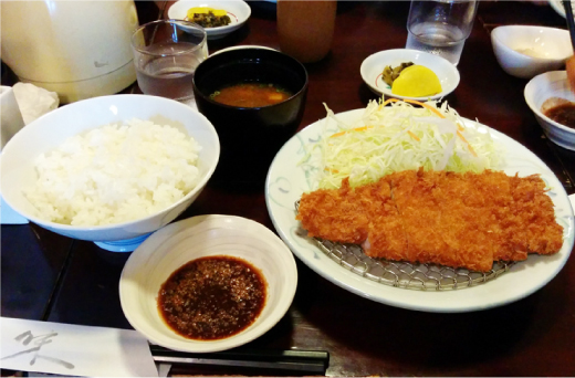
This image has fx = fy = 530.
- Work out how much farther the shredded cabbage at (400,144) lies from the camera than the chopstick at (249,358) does.
- approximately 0.127 meters
- What is the distance between the camera and the white ceramic dish at (197,247)?
- approximately 0.376 meters
- How far away from the viewer does the fried pork cutlet at (438,218) sit?
- approximately 0.382 meters
- What's the camera's distance to point (396,82)?
- approximately 0.547 meters
- From the camera, how far is point (63,284)?
- approximately 0.375 meters
- Using depth, how far is the white ceramic dish at (197,247) from the shredded cabbage at (400,144)?
- approximately 0.196 meters
- What is the distance between the camera and point (134,127)?
- approximately 0.415 meters
- I'd like to know the distance between the chopstick at (249,358) and the fried pork cutlet at (438,218).
- approximately 0.165 meters
